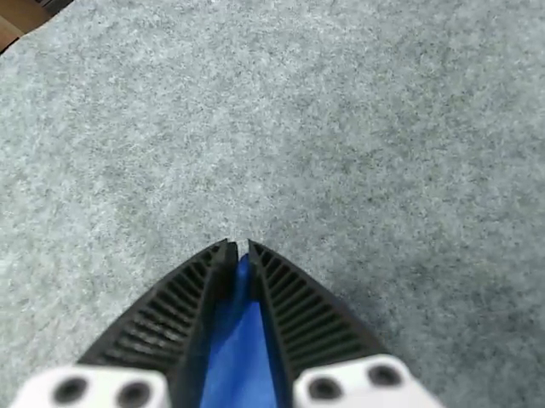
is point column 176, row 96 behind point column 516, row 54 depth-wise
Return a boolean.
true
checking depth order, point column 22, row 290 or point column 308, row 301 nearer the camera?
point column 308, row 301
Which sits in front relative to the camera, point column 179, row 213 or point column 54, row 39?
point column 179, row 213
